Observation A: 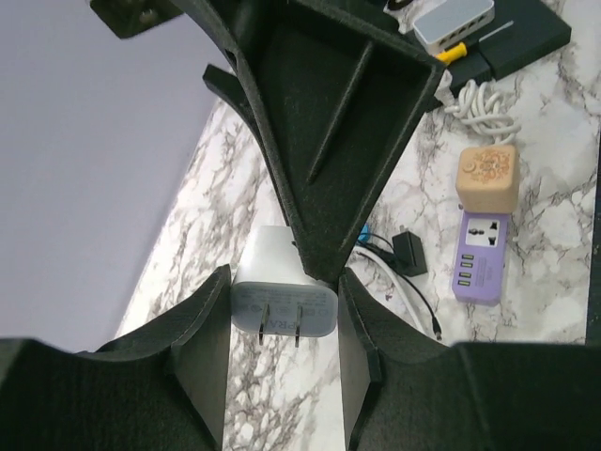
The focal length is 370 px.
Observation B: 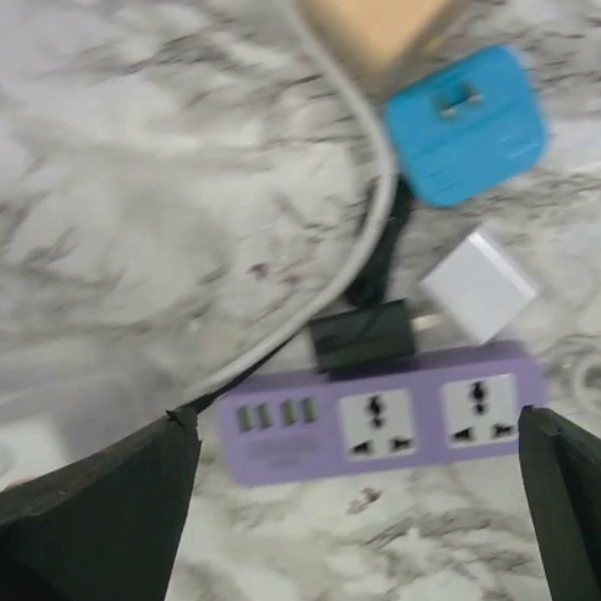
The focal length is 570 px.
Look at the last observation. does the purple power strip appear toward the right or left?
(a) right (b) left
(a) right
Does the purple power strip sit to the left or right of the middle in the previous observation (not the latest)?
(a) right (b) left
(a) right
